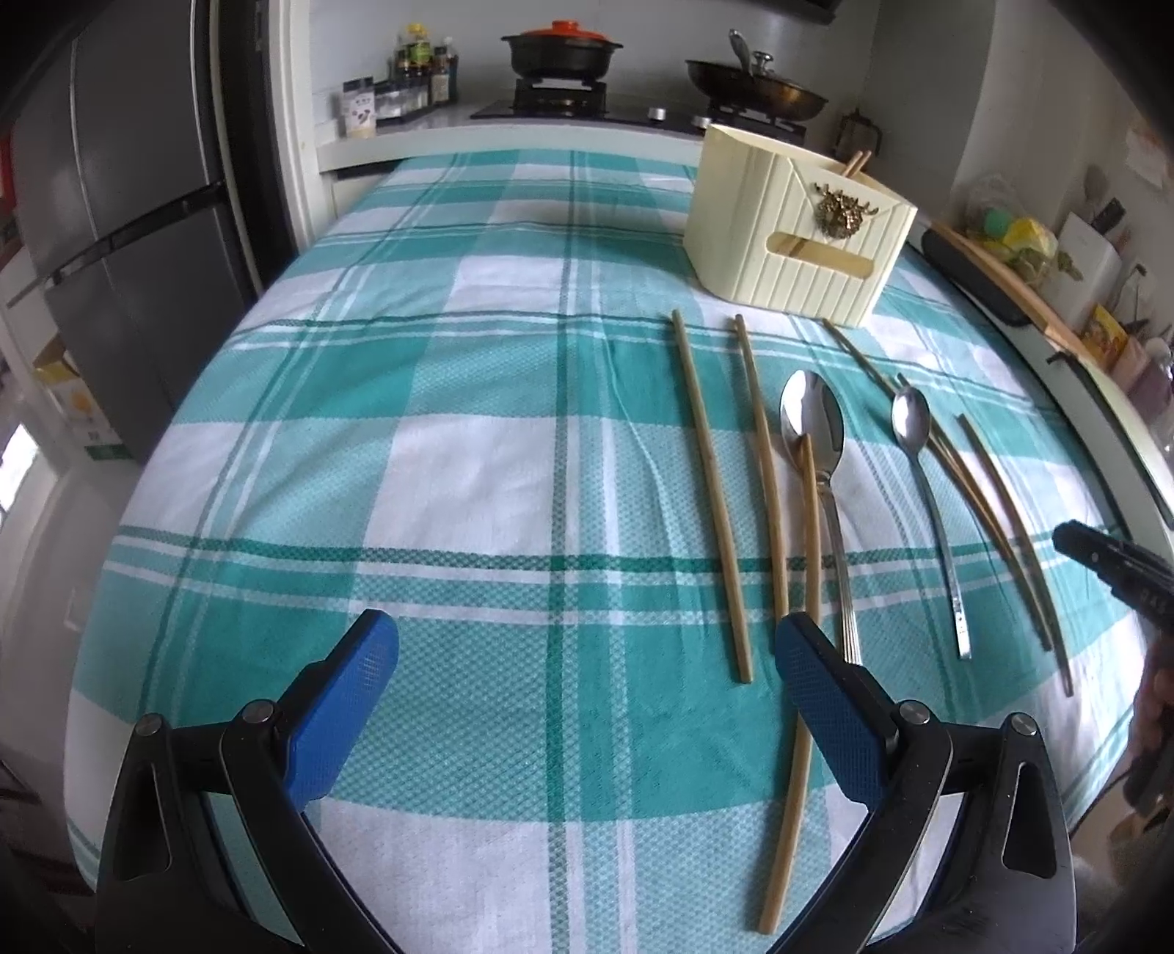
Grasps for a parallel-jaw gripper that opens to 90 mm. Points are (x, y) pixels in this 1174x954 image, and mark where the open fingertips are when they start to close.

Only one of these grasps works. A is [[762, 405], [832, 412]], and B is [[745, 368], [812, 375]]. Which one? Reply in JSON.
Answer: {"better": "A", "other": "misses"}

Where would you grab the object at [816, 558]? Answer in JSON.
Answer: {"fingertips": [[743, 409], [865, 442]]}

